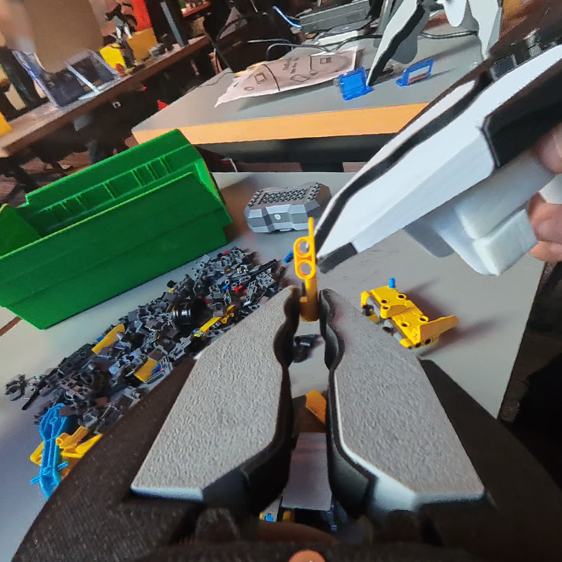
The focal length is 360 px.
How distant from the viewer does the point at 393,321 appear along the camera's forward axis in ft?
0.884

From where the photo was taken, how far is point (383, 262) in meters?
0.357

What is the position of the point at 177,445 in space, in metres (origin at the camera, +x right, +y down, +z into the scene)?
(-0.021, 0.034, 0.070)

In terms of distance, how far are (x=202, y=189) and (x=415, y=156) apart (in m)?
0.342

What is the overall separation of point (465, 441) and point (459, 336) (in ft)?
0.722

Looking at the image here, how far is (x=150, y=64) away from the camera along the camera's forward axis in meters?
1.961

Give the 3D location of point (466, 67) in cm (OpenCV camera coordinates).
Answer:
(22.4, -24.8, 44.4)

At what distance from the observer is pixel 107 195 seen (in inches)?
23.61

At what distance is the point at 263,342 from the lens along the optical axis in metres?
0.101

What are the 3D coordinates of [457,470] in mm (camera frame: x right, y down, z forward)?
(34, 36, 61)

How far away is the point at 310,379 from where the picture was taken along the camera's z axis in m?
0.280

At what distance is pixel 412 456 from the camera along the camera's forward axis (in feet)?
0.211

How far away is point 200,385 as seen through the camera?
0.086 metres

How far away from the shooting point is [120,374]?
0.338m
